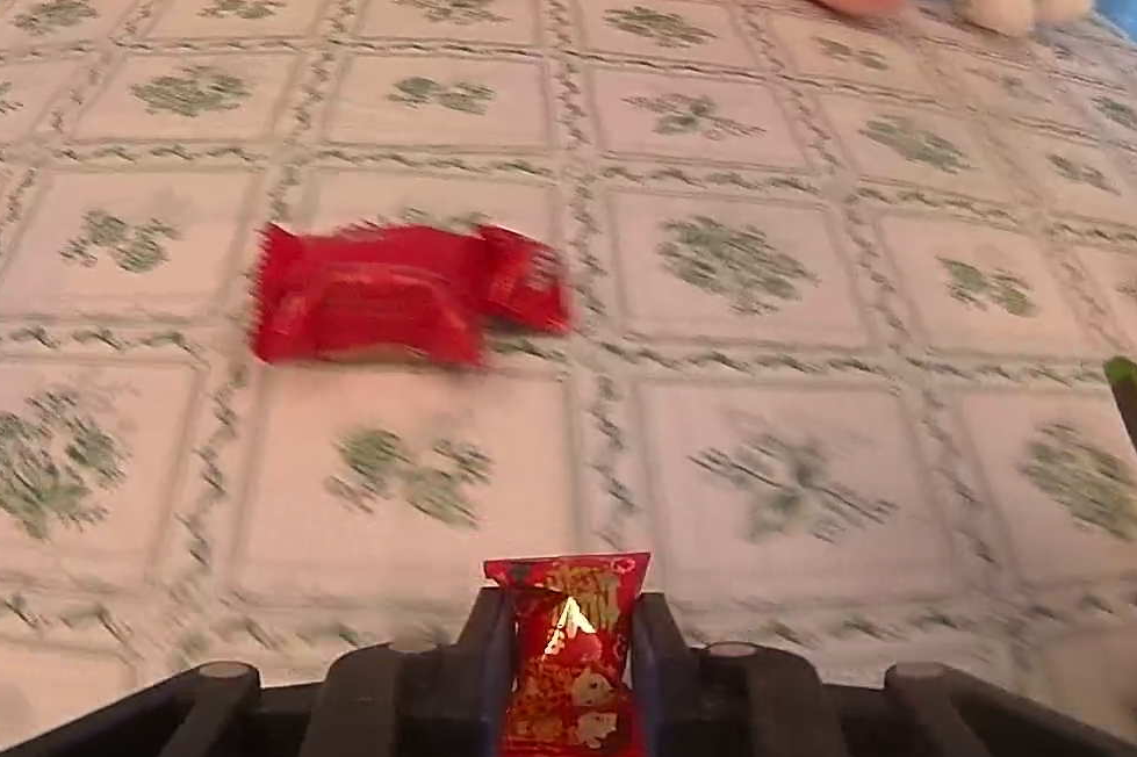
Set the gripper width for the larger red snack bag at pixel (397,294): how wide is it in meters?
It's about 0.035 meters across.
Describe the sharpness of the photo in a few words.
Noticeably motion-blurred, especially the background
Along its longest axis, how long is the larger red snack bag at pixel (397,294) in meters?
About 0.060 meters, I think.
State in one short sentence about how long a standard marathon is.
A standard marathon is about 42.2 kilometres long.
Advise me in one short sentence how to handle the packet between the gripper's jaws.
Hold it gently but firmly so the wrapper doesn't tear or the contents get crushed.
Say which is more distant from the camera: the larger red snack bag at pixel (397,294) or the table at pixel (415,108).
The table is farther.
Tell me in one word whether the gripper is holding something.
Yes
